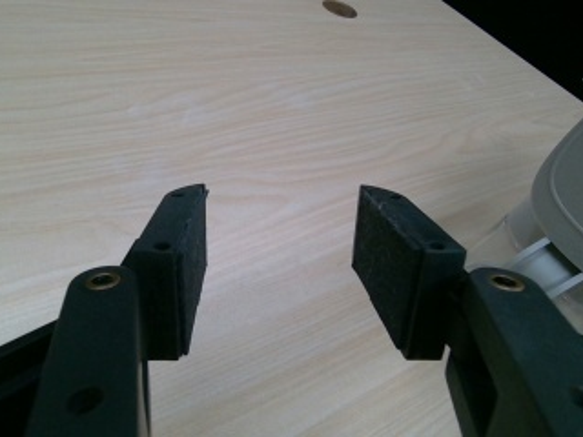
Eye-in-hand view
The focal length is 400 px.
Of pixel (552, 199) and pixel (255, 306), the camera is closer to pixel (552, 199).
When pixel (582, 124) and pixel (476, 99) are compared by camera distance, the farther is pixel (476, 99).
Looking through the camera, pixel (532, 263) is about 18.7 cm away.
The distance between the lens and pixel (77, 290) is 6.9 cm.
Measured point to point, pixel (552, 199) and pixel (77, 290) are 18.7 cm apart.
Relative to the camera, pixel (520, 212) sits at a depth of 21.2 cm.
